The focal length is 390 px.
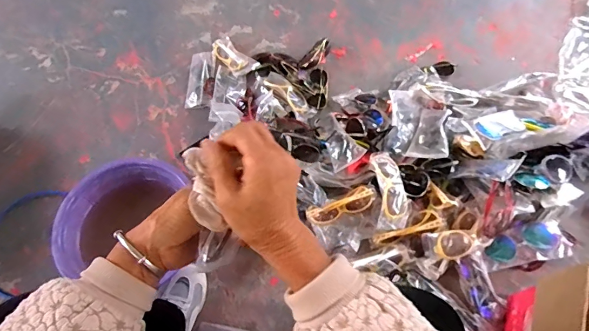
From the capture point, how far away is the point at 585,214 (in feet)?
3.073

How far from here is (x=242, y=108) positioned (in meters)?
0.996

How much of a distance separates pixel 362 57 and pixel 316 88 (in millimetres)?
209

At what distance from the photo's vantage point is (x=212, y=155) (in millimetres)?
322

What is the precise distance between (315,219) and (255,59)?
52.3 cm

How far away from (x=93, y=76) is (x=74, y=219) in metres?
0.479

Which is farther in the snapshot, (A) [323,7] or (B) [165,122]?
(A) [323,7]

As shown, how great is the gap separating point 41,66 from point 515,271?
1336 millimetres

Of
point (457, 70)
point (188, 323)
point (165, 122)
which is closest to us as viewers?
point (188, 323)

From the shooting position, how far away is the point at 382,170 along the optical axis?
0.854 meters

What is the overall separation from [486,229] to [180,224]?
670 millimetres

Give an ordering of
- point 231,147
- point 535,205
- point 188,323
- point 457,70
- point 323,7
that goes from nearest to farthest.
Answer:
point 231,147 < point 188,323 < point 535,205 < point 457,70 < point 323,7

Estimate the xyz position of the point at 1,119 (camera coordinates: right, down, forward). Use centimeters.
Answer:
(-77.3, -12.2, 95.6)

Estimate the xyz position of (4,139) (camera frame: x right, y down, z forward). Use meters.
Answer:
(-0.743, -0.066, 0.930)

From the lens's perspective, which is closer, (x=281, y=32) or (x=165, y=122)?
(x=165, y=122)

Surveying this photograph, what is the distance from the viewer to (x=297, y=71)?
1.075m

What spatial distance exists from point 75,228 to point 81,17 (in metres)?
0.795

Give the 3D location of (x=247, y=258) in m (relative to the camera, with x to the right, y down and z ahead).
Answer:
(-0.103, 0.200, 0.842)

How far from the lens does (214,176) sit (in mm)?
316

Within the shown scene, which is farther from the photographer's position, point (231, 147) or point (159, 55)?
point (159, 55)

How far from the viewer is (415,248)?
0.831 meters

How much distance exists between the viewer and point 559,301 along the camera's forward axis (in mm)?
629

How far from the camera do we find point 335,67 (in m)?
1.114
